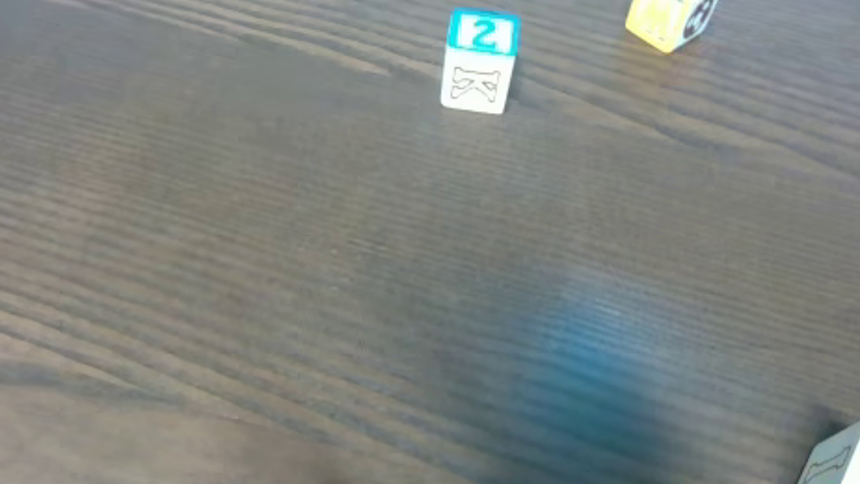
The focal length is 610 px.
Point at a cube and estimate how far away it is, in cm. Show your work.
Location: (674, 25)
Opposite edges: (626, 25), (706, 25)
Size in pixels = 706 - 626 = 80 px
Physical size ~ 4.0 cm
Depth = focal length * physical size / size in pixels = 610 * 4.0 / 80 = 30.5 cm
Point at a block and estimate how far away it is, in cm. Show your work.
Location: (484, 32)
Opposite edges: (446, 56), (513, 65)
Size in pixels = sqrt((513 - 446)**2 + (65 - 56)**2) = 68 px
Physical size ~ 2.8 cm
Depth = focal length * physical size / size in pixels = 610 * 2.8 / 68 = 25.1 cm
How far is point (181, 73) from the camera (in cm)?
27.8
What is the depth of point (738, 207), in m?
0.257
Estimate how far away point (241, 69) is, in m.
0.282
